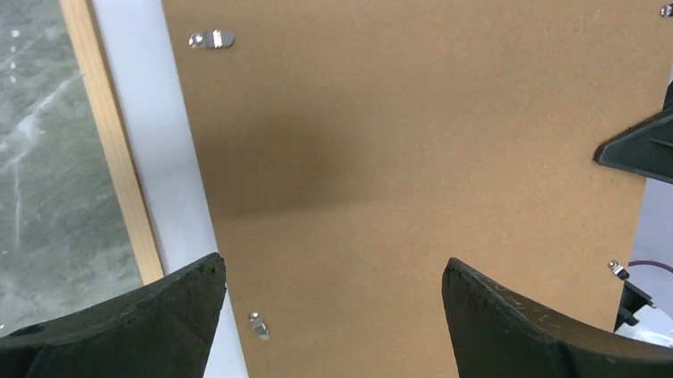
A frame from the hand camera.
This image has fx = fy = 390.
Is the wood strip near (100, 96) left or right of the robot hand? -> left
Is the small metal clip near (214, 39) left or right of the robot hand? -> left
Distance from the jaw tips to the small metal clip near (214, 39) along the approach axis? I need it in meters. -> 0.120 meters
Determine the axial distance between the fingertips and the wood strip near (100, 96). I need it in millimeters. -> 157 millimeters
